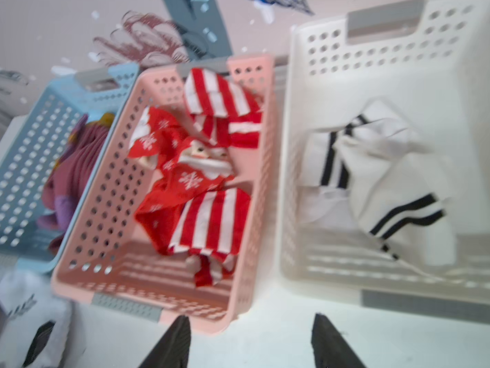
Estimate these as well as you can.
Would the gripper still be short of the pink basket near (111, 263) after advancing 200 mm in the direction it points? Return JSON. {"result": false}
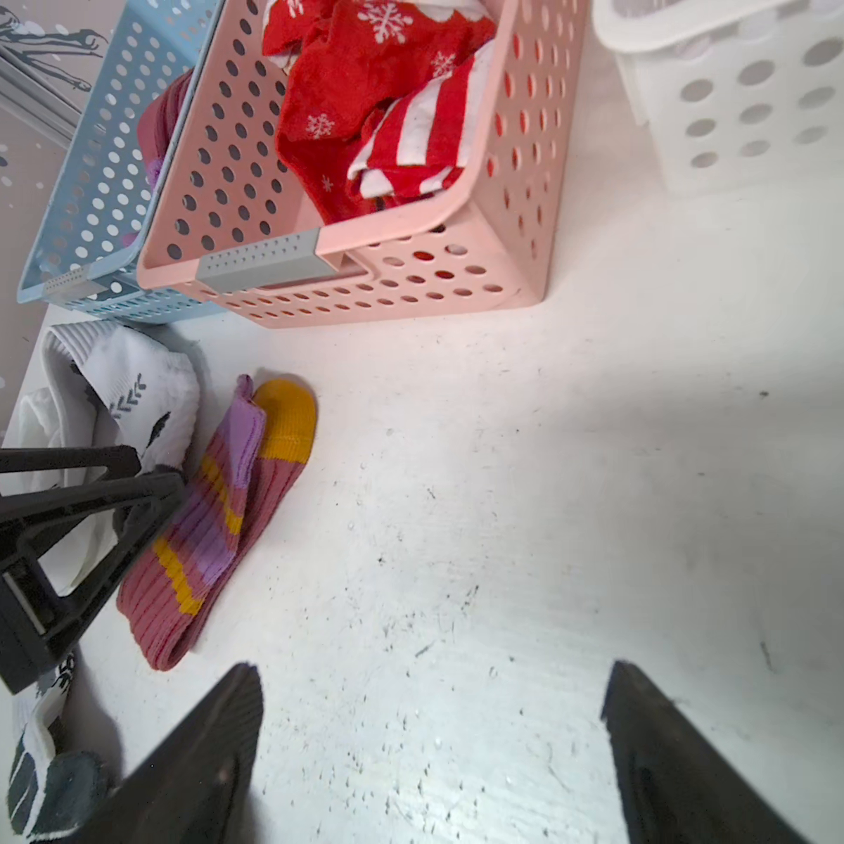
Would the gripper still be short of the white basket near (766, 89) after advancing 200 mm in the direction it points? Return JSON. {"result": false}
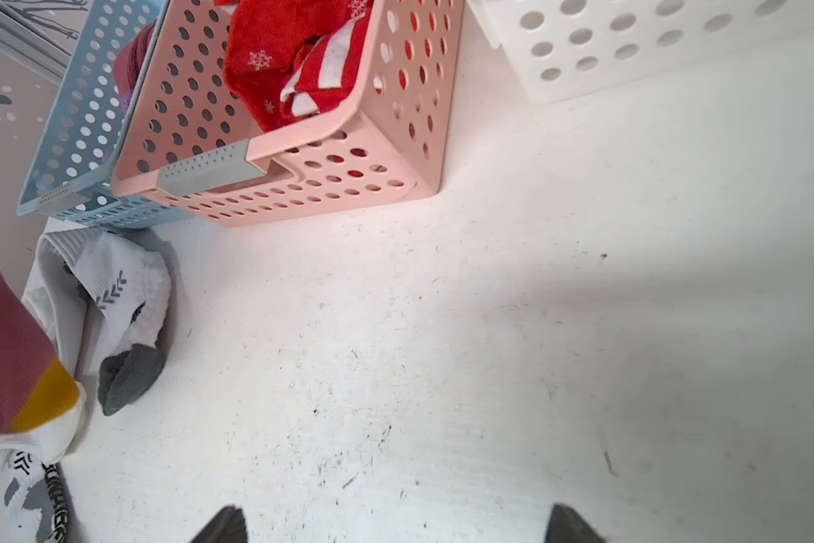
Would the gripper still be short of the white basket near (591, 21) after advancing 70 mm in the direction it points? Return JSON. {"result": true}
